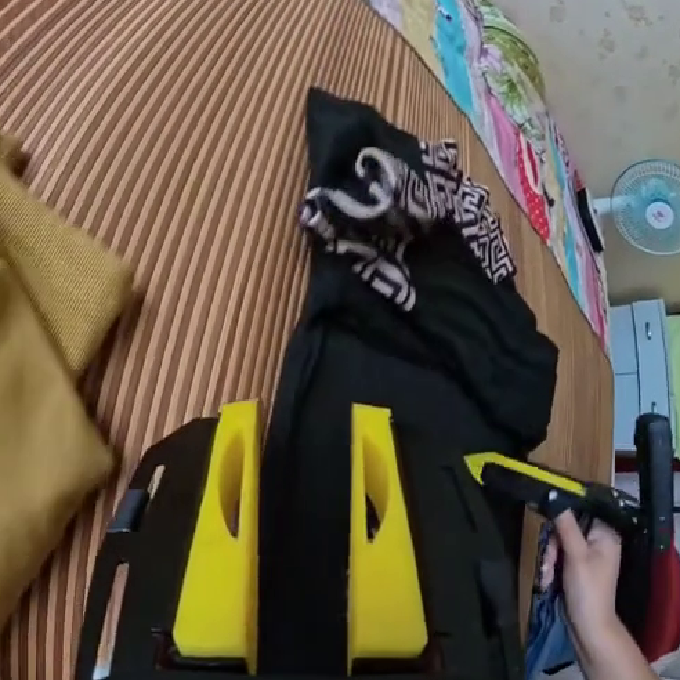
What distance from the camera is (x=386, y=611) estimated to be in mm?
60

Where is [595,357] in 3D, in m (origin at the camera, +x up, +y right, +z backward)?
(-0.022, 0.772, -1.052)

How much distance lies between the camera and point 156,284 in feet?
0.623

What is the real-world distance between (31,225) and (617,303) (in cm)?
279.4

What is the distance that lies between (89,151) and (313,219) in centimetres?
13.5

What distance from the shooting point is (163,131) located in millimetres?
202

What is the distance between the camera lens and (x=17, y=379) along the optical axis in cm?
11.4

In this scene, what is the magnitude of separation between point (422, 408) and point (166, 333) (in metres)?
0.228

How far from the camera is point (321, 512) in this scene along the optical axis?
0.233 meters

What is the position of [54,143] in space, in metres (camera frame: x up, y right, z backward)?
(0.108, -0.139, -0.155)

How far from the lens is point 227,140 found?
233mm

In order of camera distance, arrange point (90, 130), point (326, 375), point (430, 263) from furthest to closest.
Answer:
point (430, 263) > point (326, 375) > point (90, 130)

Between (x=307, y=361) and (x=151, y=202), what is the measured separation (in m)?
0.128

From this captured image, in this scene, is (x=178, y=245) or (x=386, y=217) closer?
(x=178, y=245)

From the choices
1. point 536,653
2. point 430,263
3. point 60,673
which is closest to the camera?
point 60,673

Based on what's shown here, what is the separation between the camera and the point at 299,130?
0.282 meters

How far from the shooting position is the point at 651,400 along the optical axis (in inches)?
70.56

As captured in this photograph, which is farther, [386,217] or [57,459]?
[386,217]

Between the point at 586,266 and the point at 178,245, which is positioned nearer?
the point at 178,245

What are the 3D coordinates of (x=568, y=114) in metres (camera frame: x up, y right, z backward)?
(0.886, 0.857, -1.235)

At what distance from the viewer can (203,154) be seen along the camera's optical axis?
0.220m

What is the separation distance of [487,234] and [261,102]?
32.8 cm

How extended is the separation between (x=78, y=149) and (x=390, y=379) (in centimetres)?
26.0
